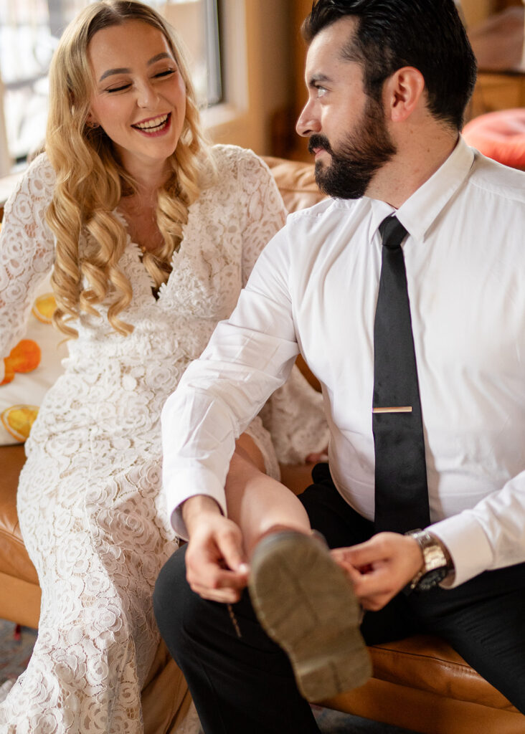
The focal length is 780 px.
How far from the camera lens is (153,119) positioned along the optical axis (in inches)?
66.9

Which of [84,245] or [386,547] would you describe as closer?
[386,547]

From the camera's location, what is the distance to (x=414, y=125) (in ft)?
4.40

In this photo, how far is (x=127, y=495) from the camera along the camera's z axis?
1.56 meters

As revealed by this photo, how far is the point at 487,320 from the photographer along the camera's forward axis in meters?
1.27

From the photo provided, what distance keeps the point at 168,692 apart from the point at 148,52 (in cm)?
133

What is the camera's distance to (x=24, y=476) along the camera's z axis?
1766 millimetres

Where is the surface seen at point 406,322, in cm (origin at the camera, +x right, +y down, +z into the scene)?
(24, -8, 131)

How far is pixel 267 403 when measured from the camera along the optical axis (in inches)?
76.2

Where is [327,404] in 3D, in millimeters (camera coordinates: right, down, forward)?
(124, 72, 1487)

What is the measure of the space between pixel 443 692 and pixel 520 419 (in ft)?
1.61

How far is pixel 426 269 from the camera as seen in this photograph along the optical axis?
134 cm

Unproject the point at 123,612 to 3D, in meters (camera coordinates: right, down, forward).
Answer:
(-0.25, 0.44, 1.39)

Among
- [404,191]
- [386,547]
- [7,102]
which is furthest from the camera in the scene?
[7,102]

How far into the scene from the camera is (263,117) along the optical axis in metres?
4.42

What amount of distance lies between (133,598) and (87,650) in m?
0.14

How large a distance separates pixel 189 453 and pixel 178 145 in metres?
0.85

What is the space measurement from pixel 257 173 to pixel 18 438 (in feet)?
2.95

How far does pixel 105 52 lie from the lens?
1.65 metres

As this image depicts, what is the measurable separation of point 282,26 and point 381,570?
13.0ft

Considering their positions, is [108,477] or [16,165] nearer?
[108,477]

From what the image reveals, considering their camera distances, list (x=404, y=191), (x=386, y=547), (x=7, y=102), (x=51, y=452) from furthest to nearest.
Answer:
(x=7, y=102) → (x=51, y=452) → (x=404, y=191) → (x=386, y=547)
